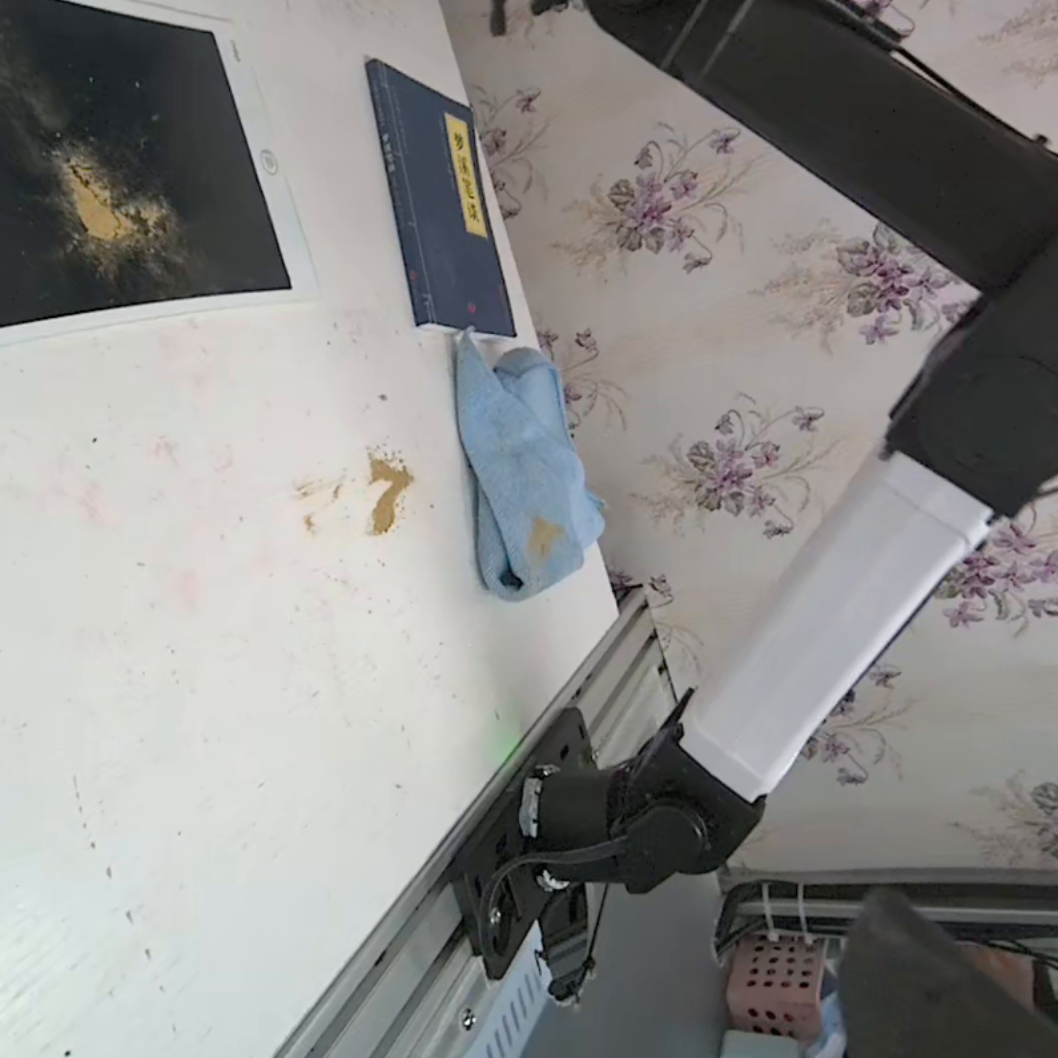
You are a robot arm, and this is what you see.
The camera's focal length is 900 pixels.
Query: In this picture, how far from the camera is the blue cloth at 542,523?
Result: ~644 millimeters
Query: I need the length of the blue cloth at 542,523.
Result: ~164 millimeters
